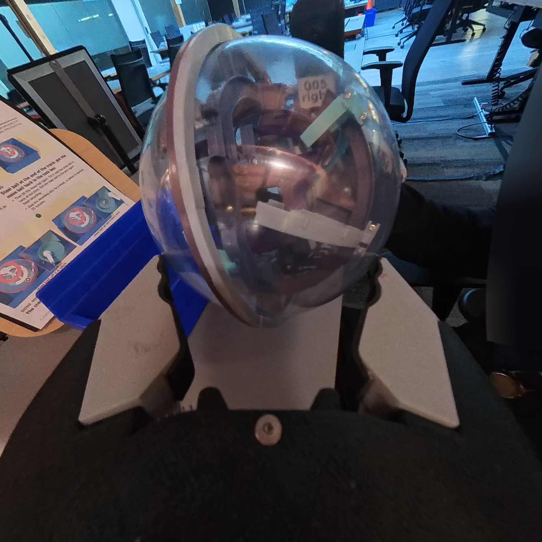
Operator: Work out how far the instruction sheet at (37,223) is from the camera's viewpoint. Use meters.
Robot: Around 0.374 meters.
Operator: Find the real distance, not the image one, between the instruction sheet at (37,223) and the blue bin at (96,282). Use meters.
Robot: Around 0.128 meters.
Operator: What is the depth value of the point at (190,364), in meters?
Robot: Around 0.075 meters.
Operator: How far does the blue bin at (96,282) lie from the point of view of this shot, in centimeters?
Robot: Around 39.9 centimeters.
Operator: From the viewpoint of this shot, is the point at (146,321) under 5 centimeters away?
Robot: No.
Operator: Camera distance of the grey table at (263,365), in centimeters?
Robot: Around 31.2 centimeters.
